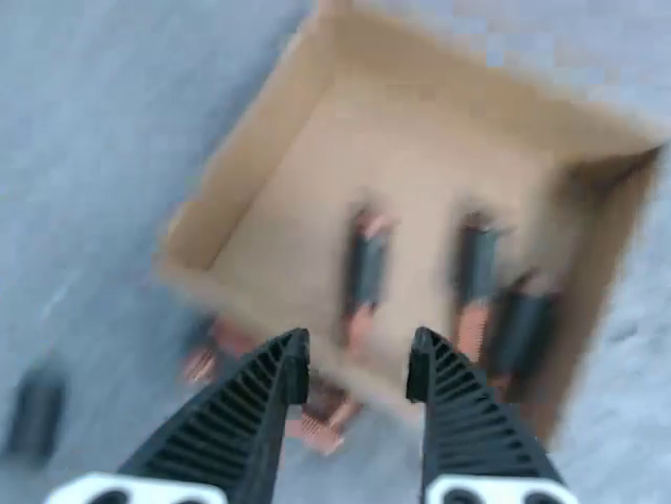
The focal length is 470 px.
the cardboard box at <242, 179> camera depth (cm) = 20.9
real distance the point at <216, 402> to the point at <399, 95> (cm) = 19.8
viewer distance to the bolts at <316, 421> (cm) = 19.7
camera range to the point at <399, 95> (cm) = 24.9
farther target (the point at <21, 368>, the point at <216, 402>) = point at <21, 368>
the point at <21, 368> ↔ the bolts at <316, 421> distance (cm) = 13.3
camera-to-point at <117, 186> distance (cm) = 23.4
